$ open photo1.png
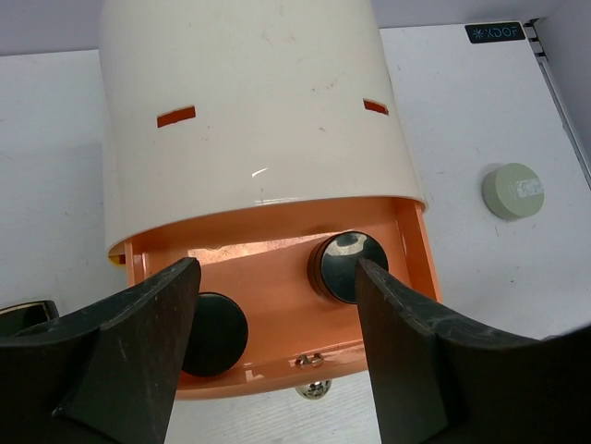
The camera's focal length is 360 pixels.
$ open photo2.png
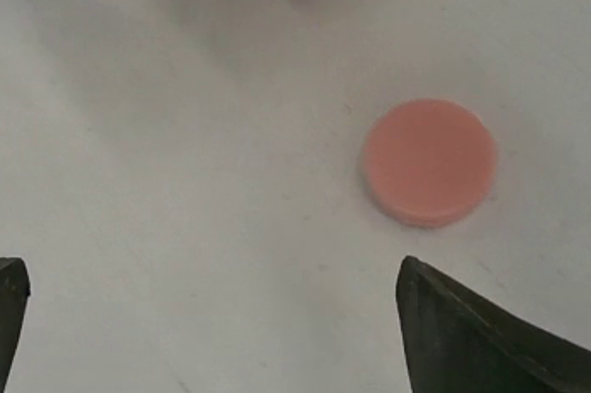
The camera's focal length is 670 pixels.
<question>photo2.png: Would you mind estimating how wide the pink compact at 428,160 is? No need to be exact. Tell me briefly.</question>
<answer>6 cm</answer>
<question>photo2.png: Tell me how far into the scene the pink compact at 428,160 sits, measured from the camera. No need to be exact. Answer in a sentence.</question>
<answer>The pink compact at 428,160 sits about 29 cm away.</answer>
